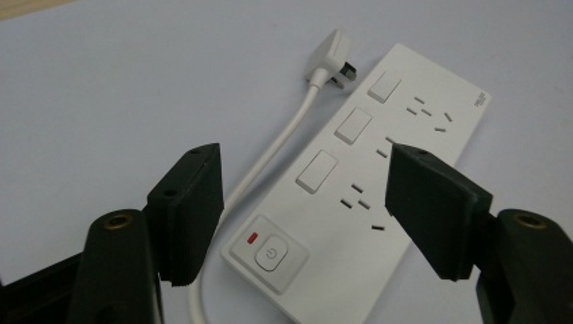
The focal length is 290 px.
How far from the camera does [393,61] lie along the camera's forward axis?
22.9cm

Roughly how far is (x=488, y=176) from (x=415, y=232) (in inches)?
6.53

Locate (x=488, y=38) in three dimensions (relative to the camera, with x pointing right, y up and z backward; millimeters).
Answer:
(192, 118, -276)

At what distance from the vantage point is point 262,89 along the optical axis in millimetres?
244

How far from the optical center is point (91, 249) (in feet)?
0.20

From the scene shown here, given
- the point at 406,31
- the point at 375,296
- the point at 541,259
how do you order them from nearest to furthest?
the point at 541,259
the point at 375,296
the point at 406,31

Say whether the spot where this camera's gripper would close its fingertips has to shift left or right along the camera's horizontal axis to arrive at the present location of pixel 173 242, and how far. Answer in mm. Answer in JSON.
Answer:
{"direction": "left", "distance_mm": 38}

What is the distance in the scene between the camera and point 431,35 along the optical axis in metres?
0.27

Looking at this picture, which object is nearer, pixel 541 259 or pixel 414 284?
pixel 541 259

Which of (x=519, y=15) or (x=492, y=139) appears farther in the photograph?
(x=519, y=15)

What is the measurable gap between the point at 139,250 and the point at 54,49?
0.924 ft

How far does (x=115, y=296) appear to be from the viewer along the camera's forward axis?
5.1 centimetres

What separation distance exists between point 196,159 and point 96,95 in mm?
197

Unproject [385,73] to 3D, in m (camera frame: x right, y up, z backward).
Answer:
(0.075, 0.068, -0.222)

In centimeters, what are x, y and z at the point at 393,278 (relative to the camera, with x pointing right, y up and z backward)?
(6.9, -7.5, -18.7)

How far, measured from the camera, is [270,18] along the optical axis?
27.8cm

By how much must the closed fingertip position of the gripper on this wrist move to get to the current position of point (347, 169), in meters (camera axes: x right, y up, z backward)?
(0.030, -0.003, -0.078)

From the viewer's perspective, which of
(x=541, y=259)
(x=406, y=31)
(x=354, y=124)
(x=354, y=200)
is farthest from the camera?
(x=406, y=31)

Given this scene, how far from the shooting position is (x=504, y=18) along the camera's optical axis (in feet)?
0.95

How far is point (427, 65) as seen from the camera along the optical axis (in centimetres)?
22.7

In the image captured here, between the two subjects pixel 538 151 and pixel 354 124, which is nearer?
pixel 354 124

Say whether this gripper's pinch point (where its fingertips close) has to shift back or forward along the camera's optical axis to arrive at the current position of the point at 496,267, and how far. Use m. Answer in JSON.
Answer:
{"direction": "back", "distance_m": 0.044}

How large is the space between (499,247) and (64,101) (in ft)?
0.94

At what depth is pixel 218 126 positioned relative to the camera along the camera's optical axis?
0.750 feet

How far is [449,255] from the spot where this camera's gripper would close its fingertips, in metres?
0.05

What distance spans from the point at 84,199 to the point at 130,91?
9.2cm
